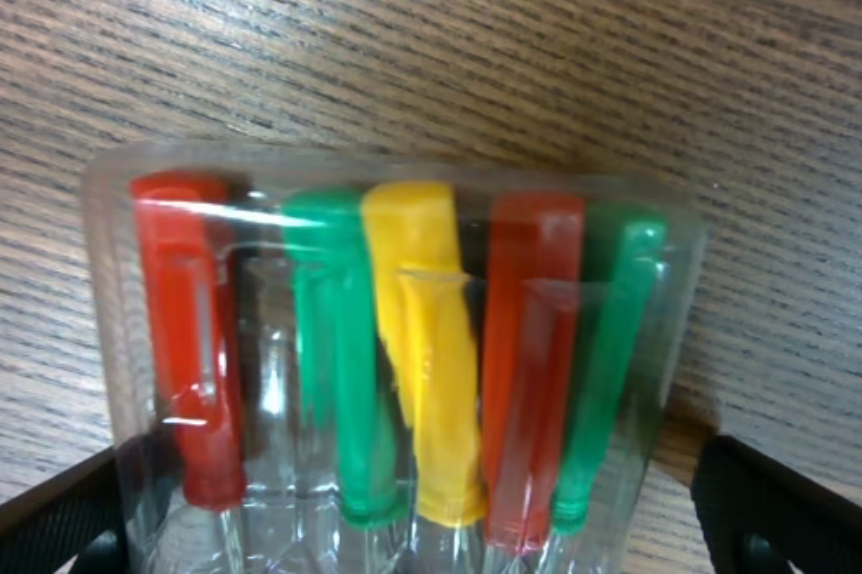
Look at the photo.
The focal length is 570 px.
**Question:** What is the current distance between the fingertips and the screwdriver at (185, 237)? (Unit: centimetres)
**Answer:** 5.4

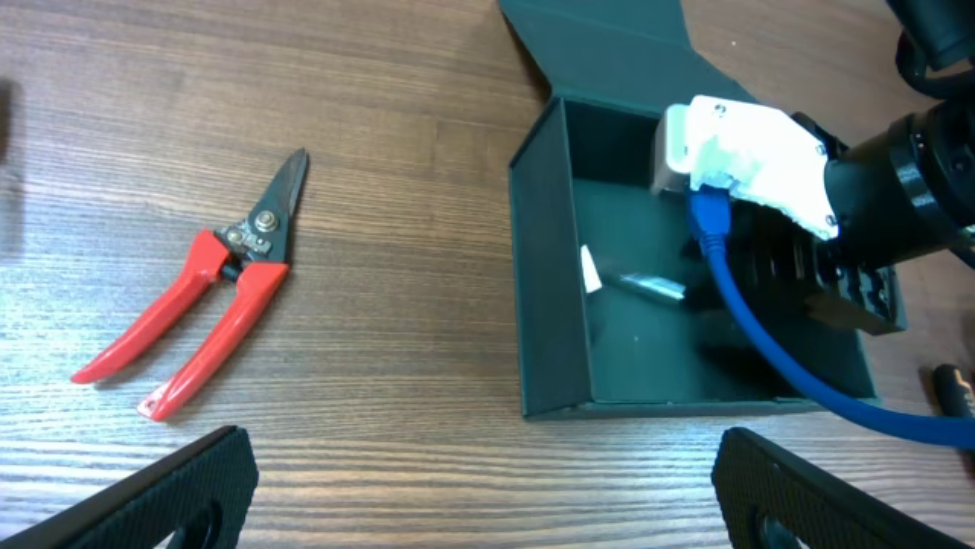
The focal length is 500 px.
**Question:** What is the current distance between the fingertips and the pliers? (Unit: centimetres)
**Answer:** 22.7

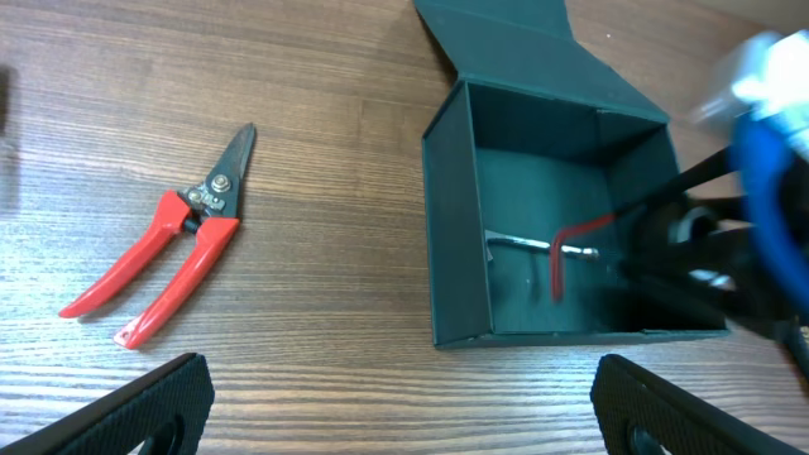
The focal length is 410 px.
**Question:** What is the current distance between the fingertips and the pliers? (Unit: centimetres)
**Answer:** 22.7

